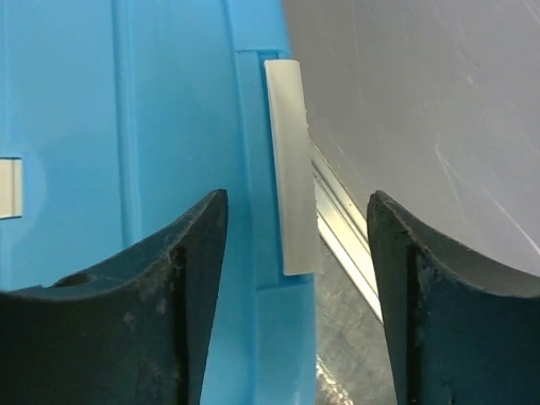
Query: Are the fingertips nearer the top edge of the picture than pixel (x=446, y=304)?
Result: yes
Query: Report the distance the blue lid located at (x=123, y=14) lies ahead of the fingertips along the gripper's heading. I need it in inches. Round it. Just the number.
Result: 2
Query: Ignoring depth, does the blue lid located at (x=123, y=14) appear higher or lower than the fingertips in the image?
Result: higher
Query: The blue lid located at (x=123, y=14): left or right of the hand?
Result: left
